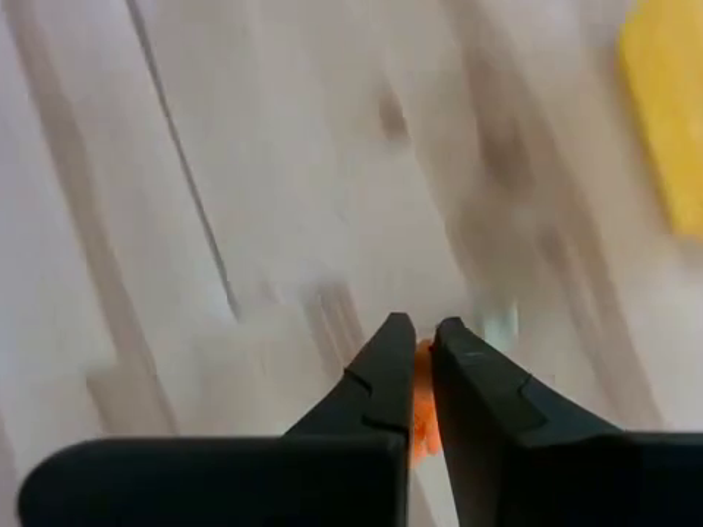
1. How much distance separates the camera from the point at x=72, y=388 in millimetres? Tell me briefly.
Estimated at 177 mm.
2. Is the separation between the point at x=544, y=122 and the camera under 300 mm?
Yes
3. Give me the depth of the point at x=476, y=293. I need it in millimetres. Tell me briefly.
Maybe 183 mm.
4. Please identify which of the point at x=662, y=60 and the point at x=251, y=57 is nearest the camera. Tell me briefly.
The point at x=662, y=60 is closest.
